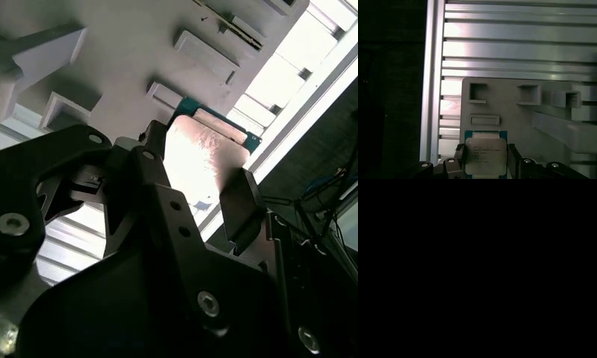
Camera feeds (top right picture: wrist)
[request] quick check: the cpu at (485, 152) or the grey tray at (518, 116) closer to cam?
a: the grey tray
b: the cpu
[reply] b
[request] distance from camera to pixel (485, 134)?
a: 16 cm
b: 10 cm
[reply] a
[request] What's the 3D distance the grey tray at (518, 116) to the cpu at (485, 152)?
a: 16 cm
b: 58 cm
c: 8 cm
d: 30 cm
[reply] a
[request] What's the camera's distance to pixel (564, 150)?
a: 14 cm
b: 29 cm
[reply] b
[request] distance camera pixel (487, 125)
a: 14 cm
b: 28 cm
[reply] b
[request] Straight-line distance, pixel (461, 130) to pixel (504, 68)?
a: 15 cm
b: 25 cm
c: 40 cm
[reply] a
[request] I want to know how far pixel (460, 43) is from the camera.
a: 58 cm
b: 112 cm
c: 30 cm
d: 215 cm
[reply] c
[request] What's the depth to pixel (537, 106)?
a: 15 cm
b: 29 cm
c: 56 cm
d: 108 cm
[reply] b
